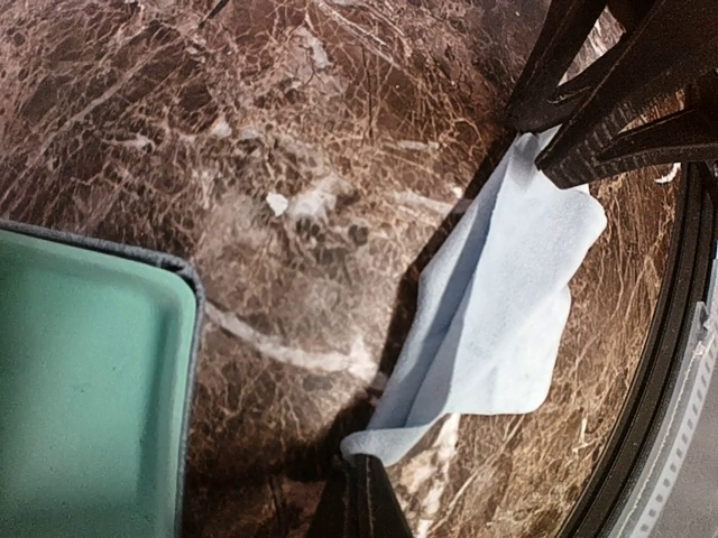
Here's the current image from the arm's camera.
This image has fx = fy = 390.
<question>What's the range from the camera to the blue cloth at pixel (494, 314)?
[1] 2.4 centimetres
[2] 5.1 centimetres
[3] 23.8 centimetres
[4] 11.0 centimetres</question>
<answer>4</answer>
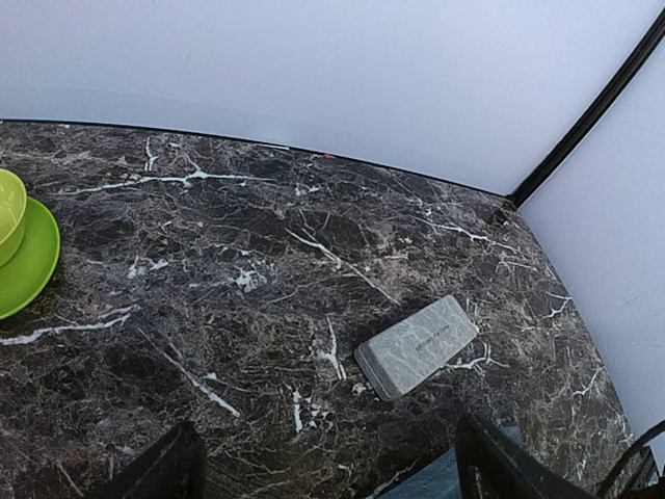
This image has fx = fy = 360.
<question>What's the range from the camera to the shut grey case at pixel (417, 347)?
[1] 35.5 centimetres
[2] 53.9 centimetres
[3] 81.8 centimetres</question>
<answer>1</answer>
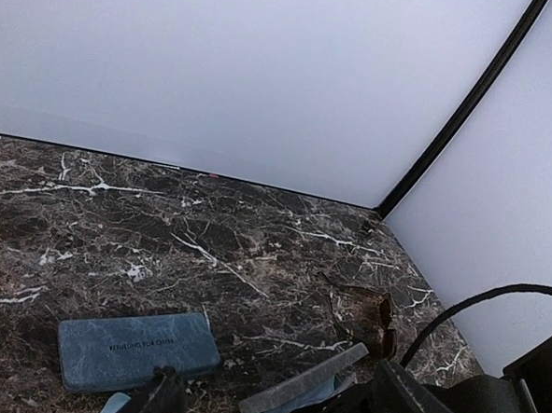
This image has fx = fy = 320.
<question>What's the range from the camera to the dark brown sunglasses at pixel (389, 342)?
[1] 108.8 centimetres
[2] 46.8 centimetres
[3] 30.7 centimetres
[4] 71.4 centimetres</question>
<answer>2</answer>
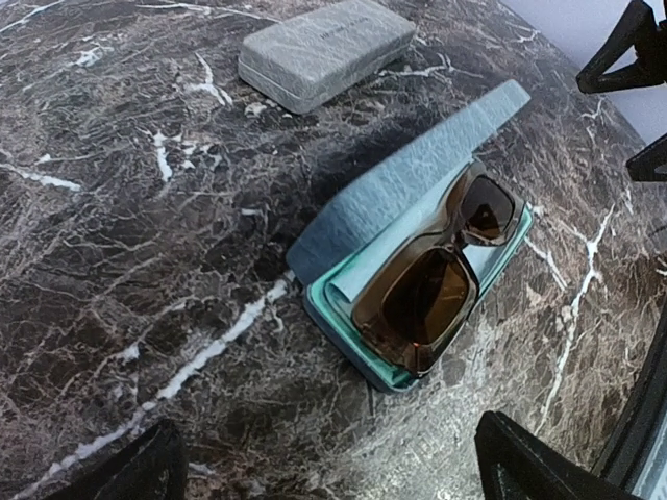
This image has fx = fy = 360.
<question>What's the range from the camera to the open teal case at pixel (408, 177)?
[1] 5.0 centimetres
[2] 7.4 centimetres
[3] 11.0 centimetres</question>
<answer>3</answer>
